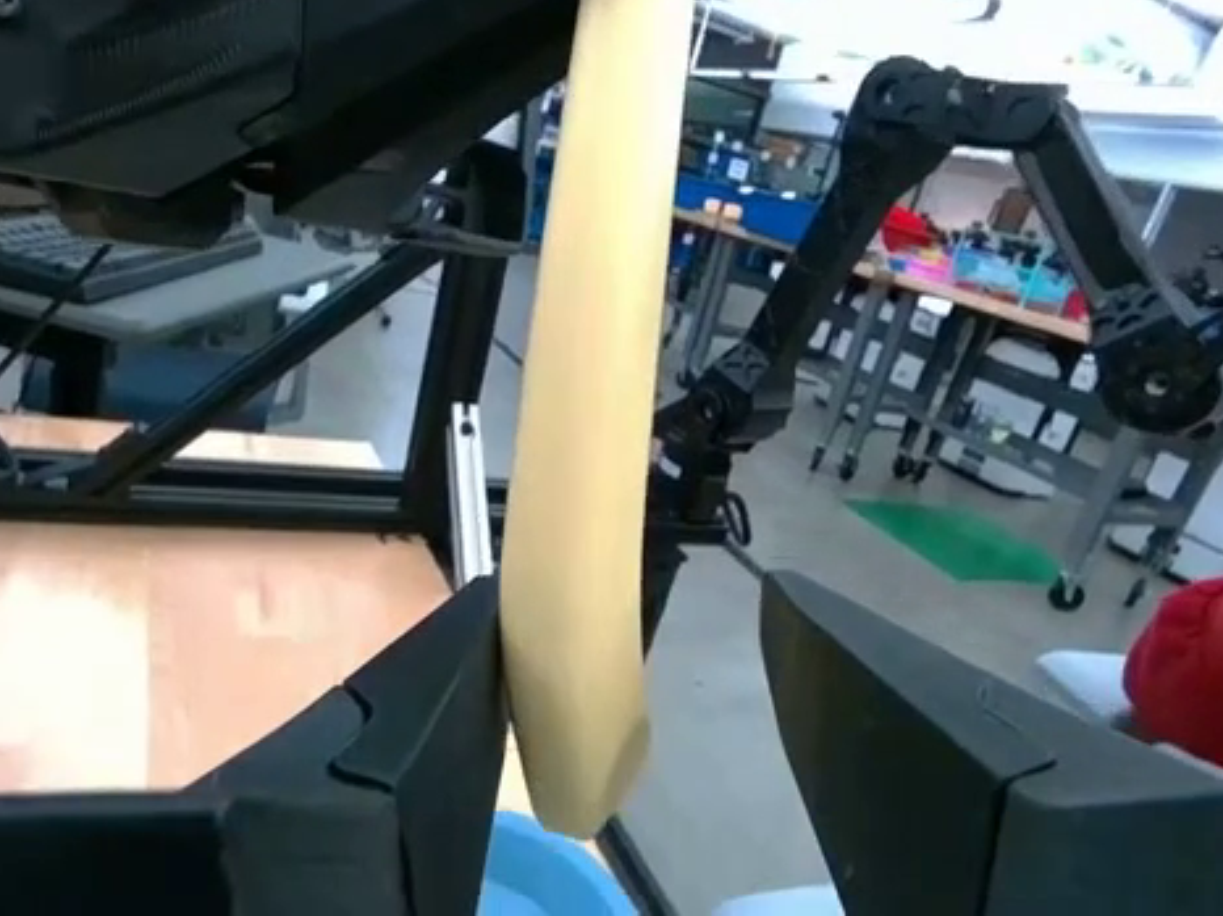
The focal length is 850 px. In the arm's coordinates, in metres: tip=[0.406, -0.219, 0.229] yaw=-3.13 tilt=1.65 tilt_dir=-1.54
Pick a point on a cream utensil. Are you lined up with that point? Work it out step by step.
Cream utensil: at (583, 444)
Where the gripper would land if lowered vertically: below the image
Error right in the image ≈ -0.013 m
Error up in the image ≈ -0.015 m (as if seen from straight overhead; perspective puts the point's pixel above the landing spot)
Image right, in the arm's axes = (cos(yaw), sin(yaw)) = (cos(-3.13), sin(-3.13)) = (-1.000, -0.012)
Image up, in the arm's axes = (-sin(yaw), cos(yaw)) = (0.012, -1.000)
Move = error right × image right + error up × image up = -0.013 × (-1.000, -0.012) + (-0.015) × (0.012, -1.000) = (0.013, 0.015) m
Target = tip + move = (0.406, -0.219) + (0.013, 0.015) = (0.419, -0.204) m
Length of the move = √(0.013² + 0.015²) = 0.01985 m
Lined up (within 0.02 m)? 0.01985 < 0.02, so yes
